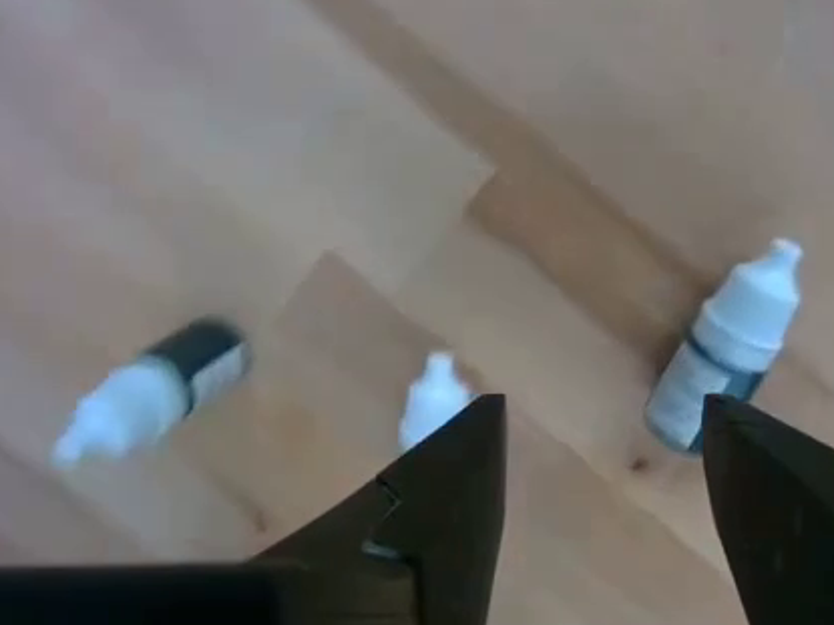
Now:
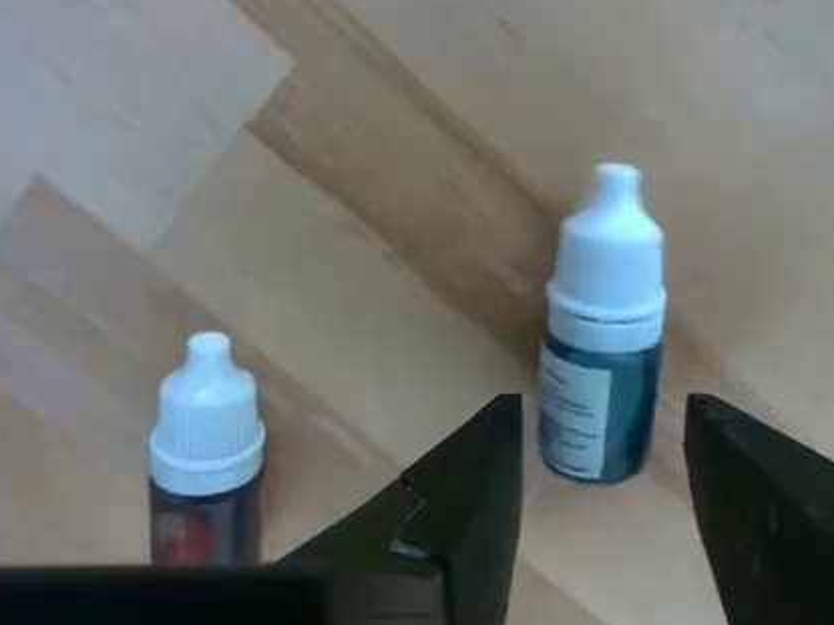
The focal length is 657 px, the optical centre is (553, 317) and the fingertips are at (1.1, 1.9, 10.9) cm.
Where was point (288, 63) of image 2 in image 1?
[491, 169]
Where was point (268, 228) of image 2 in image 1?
[477, 278]
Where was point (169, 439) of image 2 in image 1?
[416, 425]
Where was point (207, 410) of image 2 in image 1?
[439, 406]
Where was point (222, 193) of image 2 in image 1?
[446, 256]
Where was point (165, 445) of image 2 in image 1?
[413, 429]
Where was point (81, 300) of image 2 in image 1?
[349, 331]
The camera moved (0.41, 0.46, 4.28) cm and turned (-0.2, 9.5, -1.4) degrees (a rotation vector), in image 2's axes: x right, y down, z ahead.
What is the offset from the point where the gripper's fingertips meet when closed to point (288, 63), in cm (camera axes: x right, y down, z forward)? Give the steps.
In image 1: (491, 169)
Lens distortion: small
Corrected for the turn = (491, 169) rotated by (0.2, -9.5, 1.4) degrees = (382, 159)
Shift in y = 159 - 63 = 96 px
Pixels from centre = 159 - 317 = -158 px
Depth = (focal length × move down - pixels from centre × move ahead) / shift = (657 × 0.46 - (-158) × 4.28) / 96 = (302.22 - (-676.24)) / 96 = 978.46 / 96 = 10.2 cm
Right of the camera = (x - centre x) × depth / focal length = (288 - 553) × 10.2 / 657 = -4.1 cm
Down from the camera = (y - centre y) × depth / focal length = (63 - 317) × 10.2 / 657 = -3.9 cm
Offset = (right, down, depth) - fingertips = (-4.1, -3.9, 10.2) - (1.1, 1.9, 10.9) = (-5.2, -5.8, -0.7) cm
Between the fingers? no
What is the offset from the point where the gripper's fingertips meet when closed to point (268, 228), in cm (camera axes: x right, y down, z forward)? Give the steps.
In image 1: (477, 278)
Lens distortion: small
Corrected for the turn = (477, 278) rotated by (0.2, -9.5, 1.4) degrees = (364, 271)
Shift in x = 364 - 268 = 96 px
Pixels from centre = 364 - 553 = -189 px
Depth = (focal length × move right - pixels from centre × move ahead) / shift = (657 × 0.41 - (-189) × 4.28) / 96 = (269.37 - (-808.92)) / 96 = 1078.29 / 96 = 11.2 cm
Right of the camera = (x - centre x) × depth / focal length = (268 - 553) × 11.2 / 657 = -4.9 cm
Down from the camera = (y - centre y) × depth / focal length = (228 - 317) × 11.2 / 657 = -1.5 cm
Offset = (right, down, depth) - fingertips = (-4.9, -1.5, 11.2) - (1.1, 1.9, 10.9) = (-6.0, -3.4, 0.3) cm
Between the fingers? no
